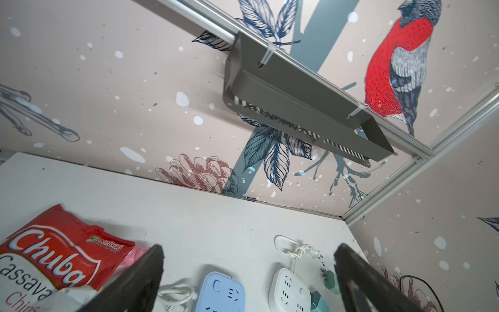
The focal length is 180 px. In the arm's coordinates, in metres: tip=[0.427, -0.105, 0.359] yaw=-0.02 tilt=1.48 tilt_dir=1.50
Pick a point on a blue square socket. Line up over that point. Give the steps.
Blue square socket: at (222, 294)
Spot straight below the gripper: below the image
Gap right in the image ~ 0.106 m
Gap up in the image ~ 0.104 m
Image right, in the arm's axes = (cos(yaw), sin(yaw)) = (cos(-0.02), sin(-0.02)) = (1.000, -0.020)
Image up, in the arm's axes = (-sin(yaw), cos(yaw)) = (0.020, 1.000)
Move = gap right * image right + gap up * image up = 0.106 * (1.000, -0.020) + 0.104 * (0.020, 1.000) = (0.108, 0.102) m
Goal = tip + move = (0.427, -0.105) + (0.108, 0.102) = (0.535, -0.003) m
Length of the move = sqrt(0.108**2 + 0.102**2) = 0.149 m
Lined up before the move (within 0.02 m)? 0.149 >= 0.02, so no
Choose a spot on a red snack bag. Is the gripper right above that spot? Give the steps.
Red snack bag: at (61, 252)
Spot straight below the gripper: below the image
Gap right in the image ~ -0.179 m
Gap up in the image ~ 0.108 m
Image right, in the arm's axes = (cos(yaw), sin(yaw)) = (cos(-0.02), sin(-0.02)) = (1.000, -0.020)
Image up, in the arm's axes = (-sin(yaw), cos(yaw)) = (0.020, 1.000)
Move = gap right * image right + gap up * image up = -0.179 * (1.000, -0.020) + 0.108 * (0.020, 1.000) = (-0.177, 0.112) m
Goal = tip + move = (0.427, -0.105) + (-0.177, 0.112) = (0.250, 0.007) m
Length of the move = sqrt((-0.177)**2 + 0.112**2) = 0.209 m
Lined up (within 0.02 m)? 0.209 >= 0.02, so no
